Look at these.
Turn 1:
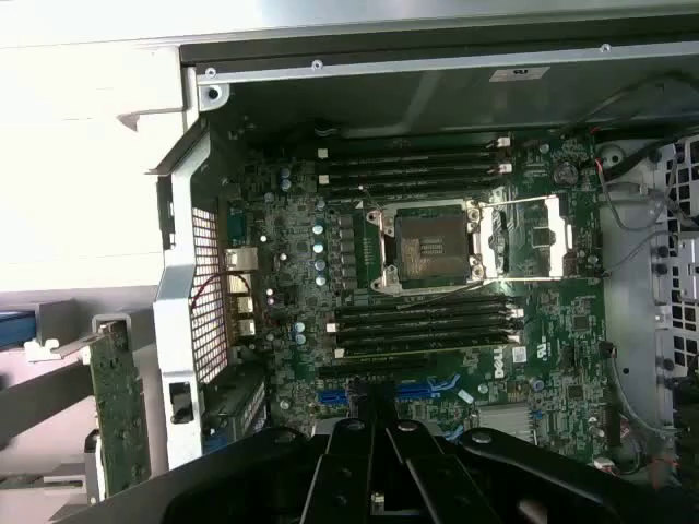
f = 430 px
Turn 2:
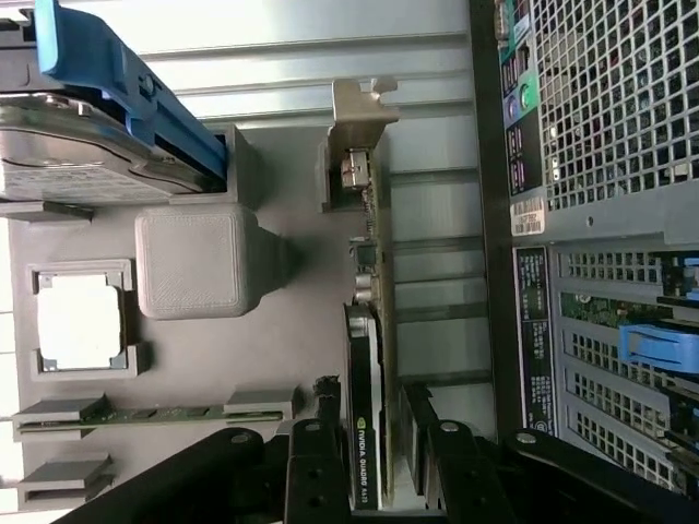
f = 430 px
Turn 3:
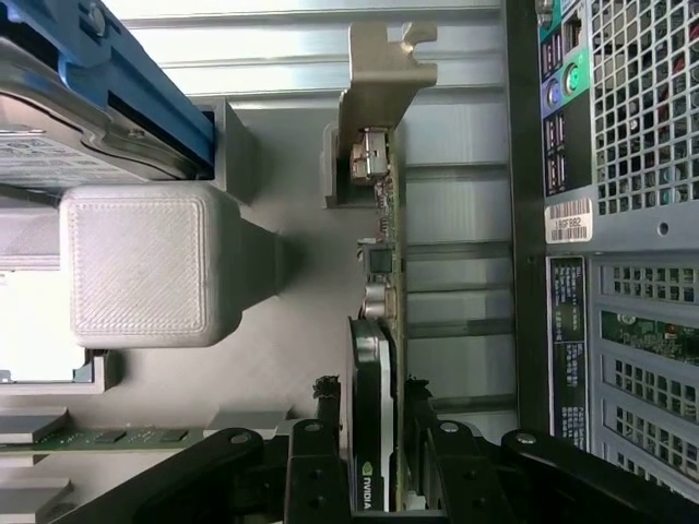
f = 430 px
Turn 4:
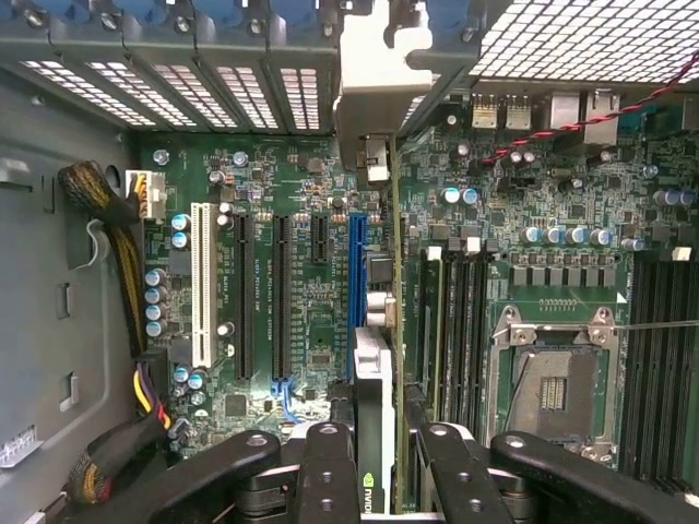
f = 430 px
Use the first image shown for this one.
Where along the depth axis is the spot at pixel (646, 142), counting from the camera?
14.6 inches

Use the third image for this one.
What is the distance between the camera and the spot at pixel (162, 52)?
8.5 inches

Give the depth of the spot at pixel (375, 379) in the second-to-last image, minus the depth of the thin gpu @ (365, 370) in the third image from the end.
-1.3 inches

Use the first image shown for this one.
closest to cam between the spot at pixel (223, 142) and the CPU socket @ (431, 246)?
the spot at pixel (223, 142)

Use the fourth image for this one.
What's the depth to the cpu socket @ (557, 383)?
9.8 inches

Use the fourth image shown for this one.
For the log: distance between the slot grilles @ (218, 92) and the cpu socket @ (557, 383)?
9.2 inches

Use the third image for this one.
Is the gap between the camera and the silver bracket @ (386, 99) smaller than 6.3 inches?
yep

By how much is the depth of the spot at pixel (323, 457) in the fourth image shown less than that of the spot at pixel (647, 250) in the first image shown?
11.0 inches

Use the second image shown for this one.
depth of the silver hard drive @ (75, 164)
5.5 inches

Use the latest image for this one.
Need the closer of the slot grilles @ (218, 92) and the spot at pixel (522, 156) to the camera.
the slot grilles @ (218, 92)

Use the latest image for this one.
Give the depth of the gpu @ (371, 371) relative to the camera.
5.2 inches

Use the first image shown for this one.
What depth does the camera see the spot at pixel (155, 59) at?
7.8 inches

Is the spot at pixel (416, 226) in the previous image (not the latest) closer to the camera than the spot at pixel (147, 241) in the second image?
nope

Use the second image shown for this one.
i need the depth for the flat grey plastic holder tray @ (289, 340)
9.7 inches

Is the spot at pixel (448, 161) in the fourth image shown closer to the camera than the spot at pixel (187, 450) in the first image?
nope

